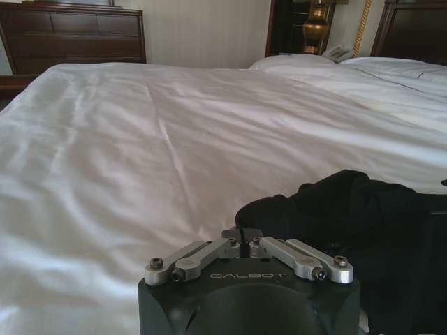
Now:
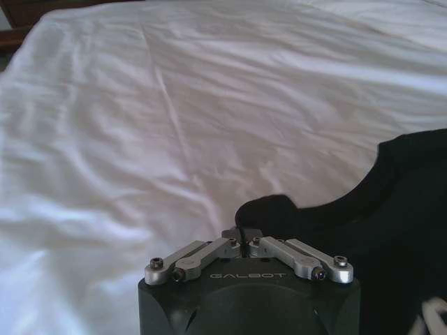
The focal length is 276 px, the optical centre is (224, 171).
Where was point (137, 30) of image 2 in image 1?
[141, 85]
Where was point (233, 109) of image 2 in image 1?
[238, 164]
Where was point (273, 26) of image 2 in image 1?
[271, 94]
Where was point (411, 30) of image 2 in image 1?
[396, 108]
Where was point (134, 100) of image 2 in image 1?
[136, 147]
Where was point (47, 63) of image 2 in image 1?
[48, 106]
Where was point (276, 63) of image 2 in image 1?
[277, 125]
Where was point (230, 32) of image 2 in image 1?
[231, 95]
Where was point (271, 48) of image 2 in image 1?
[271, 111]
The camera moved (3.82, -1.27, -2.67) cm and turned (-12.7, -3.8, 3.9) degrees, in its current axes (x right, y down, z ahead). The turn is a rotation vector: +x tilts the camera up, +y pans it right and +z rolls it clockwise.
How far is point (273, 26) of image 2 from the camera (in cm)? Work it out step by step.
Same point in image 1: (271, 94)
Lens distortion: small
With the camera's turn undone = (271, 94) rotated by (12.7, 3.8, -3.9) degrees = (287, 17)
Shift in x = 287 - 273 = 14 px
Pixels from centre = 287 - 224 = 63 px
Depth = (focal length * move right - pixels from centre * move ahead) / shift = (276 * 3.82 - 63 * (-2.67)) / 14 = (1054.32 - (-168.21)) / 14 = 1222.53 / 14 = 87.3 cm
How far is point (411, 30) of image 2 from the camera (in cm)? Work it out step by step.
Same point in image 1: (396, 108)
Lens distortion: small
With the camera's turn undone = (396, 108) rotated by (12.7, 3.8, -3.9) degrees = (432, 20)
Shift in x = 432 - 411 = 21 px
Pixels from centre = 432 - 224 = 208 px
Depth = (focal length * move right - pixels from centre * move ahead) / shift = (276 * 3.82 - 208 * (-2.67)) / 21 = (1054.32 - (-555.36)) / 21 = 1609.68 / 21 = 76.7 cm
